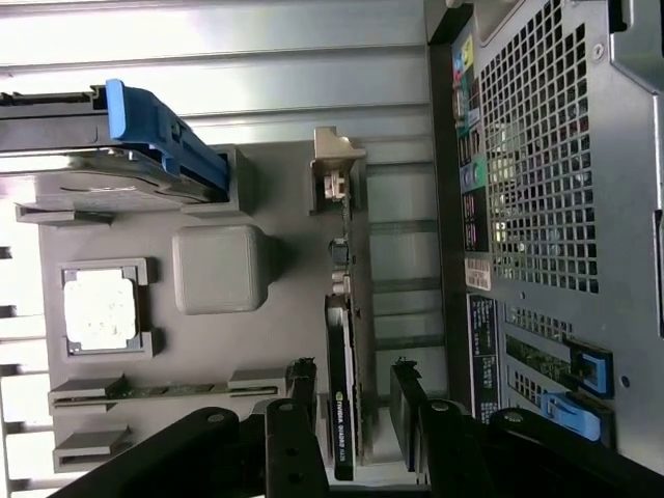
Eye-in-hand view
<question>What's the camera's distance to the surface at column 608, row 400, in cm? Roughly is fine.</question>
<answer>14 cm.</answer>
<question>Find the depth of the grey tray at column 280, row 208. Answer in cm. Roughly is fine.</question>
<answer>27 cm.</answer>
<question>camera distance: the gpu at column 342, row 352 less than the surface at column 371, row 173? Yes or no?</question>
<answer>Yes.</answer>
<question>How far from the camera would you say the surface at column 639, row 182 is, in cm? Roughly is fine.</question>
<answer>12 cm.</answer>
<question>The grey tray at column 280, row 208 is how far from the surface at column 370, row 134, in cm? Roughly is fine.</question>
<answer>8 cm.</answer>
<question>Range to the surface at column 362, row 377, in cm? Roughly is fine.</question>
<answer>28 cm.</answer>
